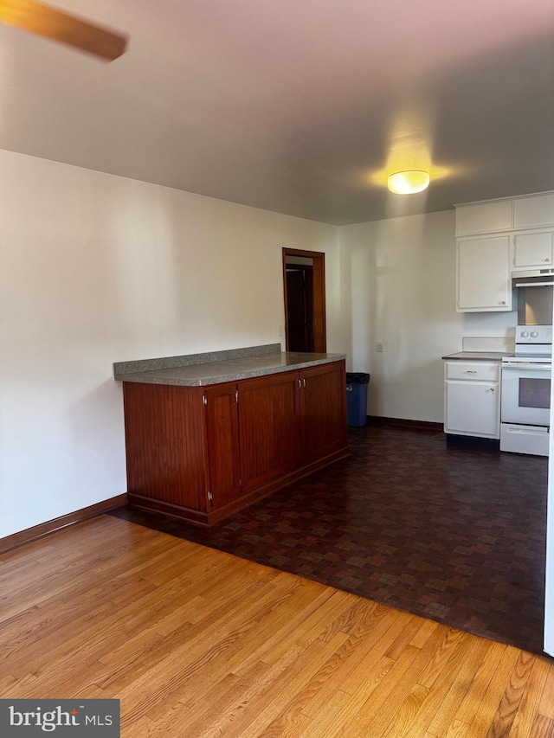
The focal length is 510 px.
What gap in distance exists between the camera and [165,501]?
3.48 metres

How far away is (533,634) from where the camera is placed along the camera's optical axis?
2.06 m

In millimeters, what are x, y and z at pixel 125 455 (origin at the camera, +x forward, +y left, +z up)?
(3695, 1108, -631)

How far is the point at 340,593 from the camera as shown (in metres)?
2.41

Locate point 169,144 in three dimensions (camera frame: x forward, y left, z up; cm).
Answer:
(292, 62, 130)

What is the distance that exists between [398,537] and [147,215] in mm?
2838

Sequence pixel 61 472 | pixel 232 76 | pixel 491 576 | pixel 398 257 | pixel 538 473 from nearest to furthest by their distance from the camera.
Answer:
pixel 232 76, pixel 491 576, pixel 61 472, pixel 538 473, pixel 398 257

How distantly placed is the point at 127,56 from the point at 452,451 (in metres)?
4.12

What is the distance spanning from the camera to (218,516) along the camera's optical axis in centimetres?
333

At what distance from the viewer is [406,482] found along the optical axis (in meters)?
3.94

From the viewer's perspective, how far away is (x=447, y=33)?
1835mm

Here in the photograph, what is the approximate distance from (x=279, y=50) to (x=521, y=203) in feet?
11.6

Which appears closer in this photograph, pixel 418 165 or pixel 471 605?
pixel 471 605

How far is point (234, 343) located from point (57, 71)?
2.86 meters

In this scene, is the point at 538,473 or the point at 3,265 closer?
the point at 3,265

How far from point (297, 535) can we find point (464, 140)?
2570 millimetres

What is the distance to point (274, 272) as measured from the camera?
16.9 feet

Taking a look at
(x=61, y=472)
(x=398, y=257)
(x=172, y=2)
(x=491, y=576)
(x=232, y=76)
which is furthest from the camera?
(x=398, y=257)

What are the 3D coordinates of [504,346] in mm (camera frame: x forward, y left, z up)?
(5117, -2294, 227)

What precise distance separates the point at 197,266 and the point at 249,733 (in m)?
3.34

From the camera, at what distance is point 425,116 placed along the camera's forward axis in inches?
103

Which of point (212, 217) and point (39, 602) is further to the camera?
point (212, 217)

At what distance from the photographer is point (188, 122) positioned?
2.60 meters
